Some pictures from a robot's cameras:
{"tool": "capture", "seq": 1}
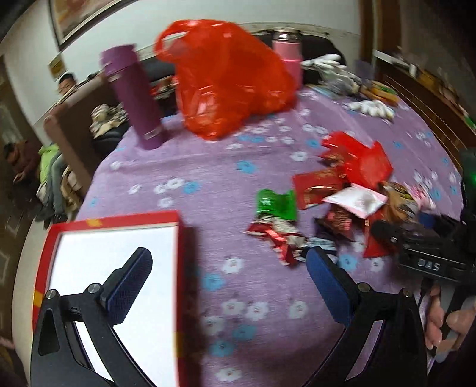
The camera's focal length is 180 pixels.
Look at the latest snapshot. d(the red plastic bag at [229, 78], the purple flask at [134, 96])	17 cm
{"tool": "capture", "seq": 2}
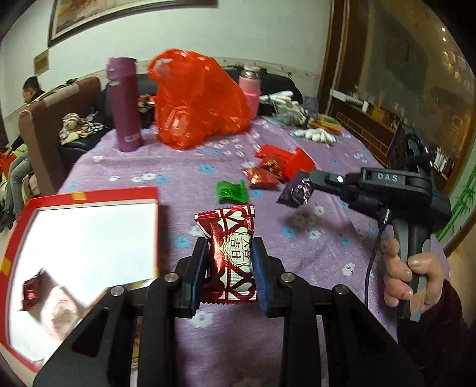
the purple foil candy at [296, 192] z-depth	22 cm
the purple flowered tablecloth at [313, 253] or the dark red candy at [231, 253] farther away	The purple flowered tablecloth
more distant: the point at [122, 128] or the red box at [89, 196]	The point at [122, 128]
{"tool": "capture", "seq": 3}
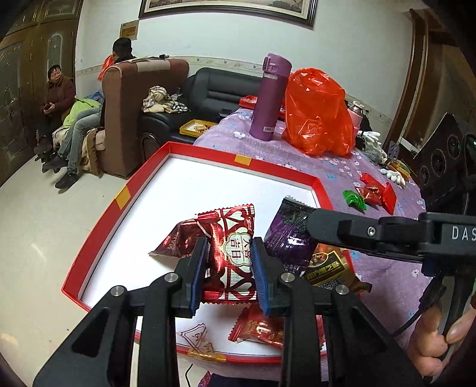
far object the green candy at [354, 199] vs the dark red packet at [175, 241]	The green candy
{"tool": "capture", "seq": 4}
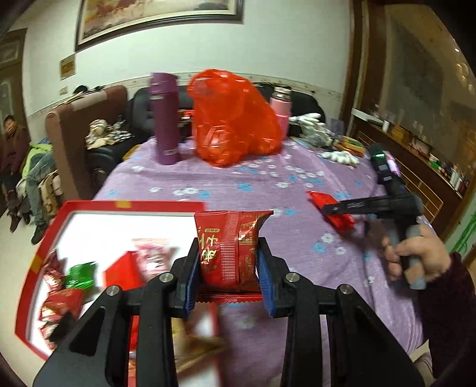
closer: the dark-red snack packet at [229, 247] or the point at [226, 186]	The dark-red snack packet at [229, 247]
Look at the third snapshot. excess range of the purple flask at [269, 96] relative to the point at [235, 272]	28 cm
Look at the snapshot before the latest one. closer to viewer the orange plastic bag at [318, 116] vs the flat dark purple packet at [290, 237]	The flat dark purple packet
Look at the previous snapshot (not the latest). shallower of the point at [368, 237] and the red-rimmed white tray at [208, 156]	The point at [368, 237]
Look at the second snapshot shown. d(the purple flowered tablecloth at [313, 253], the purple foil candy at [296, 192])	9 cm
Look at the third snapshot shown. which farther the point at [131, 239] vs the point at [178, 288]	The point at [131, 239]
